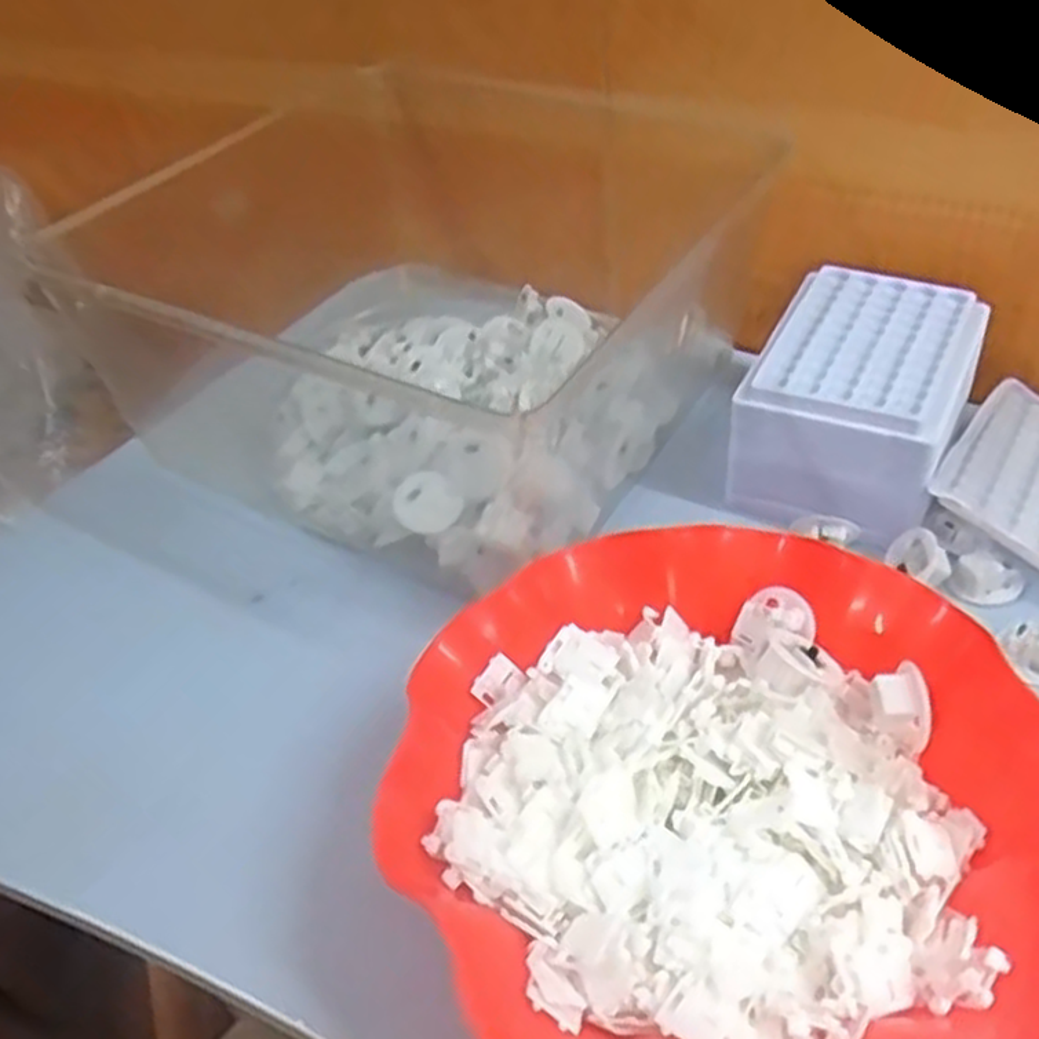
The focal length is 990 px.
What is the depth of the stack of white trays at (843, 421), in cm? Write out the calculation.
Edges: (846, 268), (782, 523)
True span ≈ 13.9 cm
Span in the image = √((846 - 782)² + (523 - 268)²) = 263 px
Distance from the camera = focal length · true span / span in the image = 990 · 13.9 / 263 = 52.3 cm
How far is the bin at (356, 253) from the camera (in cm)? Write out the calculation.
Edges: (37, 281), (736, 281)
True span ≈ 41.1 cm
Span in the image = 736 - 37 = 699 px
Distance from the camera = focal length · true span / span in the image = 990 · 41.1 / 699 = 58.2 cm
